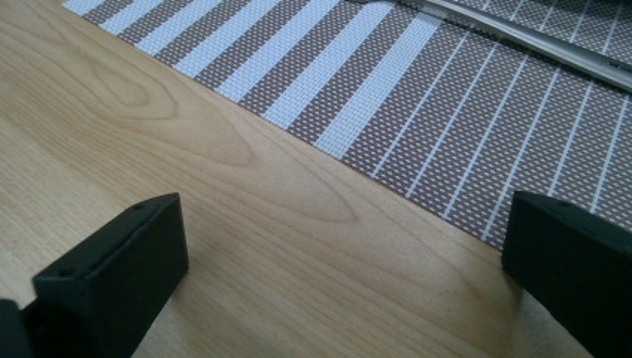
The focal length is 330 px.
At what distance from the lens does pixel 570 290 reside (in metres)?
0.065

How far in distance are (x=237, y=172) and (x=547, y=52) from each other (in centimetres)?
12.9

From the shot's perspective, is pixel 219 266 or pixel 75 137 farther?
pixel 75 137

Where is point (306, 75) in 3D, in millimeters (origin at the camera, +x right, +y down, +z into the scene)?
(-4, -41, 129)

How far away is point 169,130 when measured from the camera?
0.385 feet

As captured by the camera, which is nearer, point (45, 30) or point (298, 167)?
point (298, 167)

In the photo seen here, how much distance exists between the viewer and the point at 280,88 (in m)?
0.126

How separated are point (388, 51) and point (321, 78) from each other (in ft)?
0.104

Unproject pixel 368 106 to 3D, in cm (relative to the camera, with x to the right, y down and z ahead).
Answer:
(2.0, -2.7, 12.1)

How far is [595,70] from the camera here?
123 millimetres

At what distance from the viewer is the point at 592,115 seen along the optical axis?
0.119 m

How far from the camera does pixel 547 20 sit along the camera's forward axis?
14.3cm

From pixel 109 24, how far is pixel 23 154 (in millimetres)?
68

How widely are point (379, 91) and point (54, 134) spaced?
121 mm

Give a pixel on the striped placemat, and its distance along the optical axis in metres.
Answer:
(461, 96), 0.124 metres

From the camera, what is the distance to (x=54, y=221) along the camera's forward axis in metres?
0.102

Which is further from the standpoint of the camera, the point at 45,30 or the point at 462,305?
the point at 45,30

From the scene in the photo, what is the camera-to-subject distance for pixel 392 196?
0.105 m
